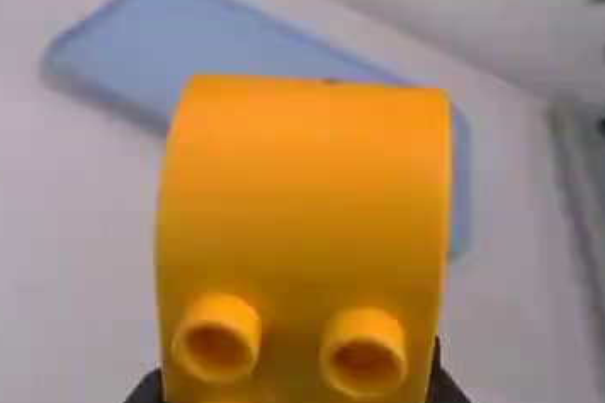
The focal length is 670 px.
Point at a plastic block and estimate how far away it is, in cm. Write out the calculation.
Position in the image: (303, 189)
Opposite edges: (156, 275), (440, 301)
Span in pixels = √((440 − 156)² + (301 − 275)²) = 285 px
Actual span ≈ 3.2 cm
Depth = focal length × actual span / span in pixels = 670 × 3.2 / 285 = 7.5 cm
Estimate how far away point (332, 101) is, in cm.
8.2
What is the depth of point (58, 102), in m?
0.514
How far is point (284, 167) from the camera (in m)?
0.076
